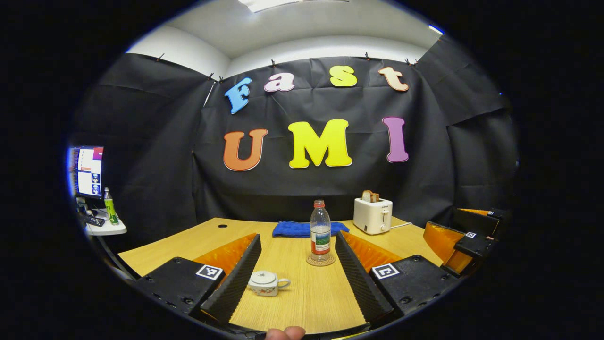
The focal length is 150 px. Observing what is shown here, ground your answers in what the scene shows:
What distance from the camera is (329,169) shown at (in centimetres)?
77.7

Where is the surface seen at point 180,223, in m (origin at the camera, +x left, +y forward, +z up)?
(0.786, 0.695, -0.367)

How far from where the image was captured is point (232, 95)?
3.075 feet

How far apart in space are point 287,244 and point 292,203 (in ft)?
0.98

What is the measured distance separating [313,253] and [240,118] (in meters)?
0.98

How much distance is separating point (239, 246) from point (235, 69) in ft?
5.49

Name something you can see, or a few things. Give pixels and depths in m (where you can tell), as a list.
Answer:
- green bottle (110, 207)
- table (302, 302)
- coaster (320, 259): 0.371 m

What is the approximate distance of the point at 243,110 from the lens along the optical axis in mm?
920

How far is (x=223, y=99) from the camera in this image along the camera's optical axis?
932 mm

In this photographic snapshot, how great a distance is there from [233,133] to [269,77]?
0.57 m

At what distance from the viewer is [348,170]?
75.3 cm

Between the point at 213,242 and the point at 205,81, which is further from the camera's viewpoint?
the point at 205,81

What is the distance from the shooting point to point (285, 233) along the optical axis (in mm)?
589

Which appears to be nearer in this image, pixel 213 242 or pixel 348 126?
pixel 213 242

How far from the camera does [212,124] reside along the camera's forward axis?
89.8 centimetres

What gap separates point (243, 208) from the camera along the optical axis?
2.704ft

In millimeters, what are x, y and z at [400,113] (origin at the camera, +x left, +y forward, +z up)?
(-595, 694, 411)

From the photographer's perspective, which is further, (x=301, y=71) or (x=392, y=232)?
(x=301, y=71)
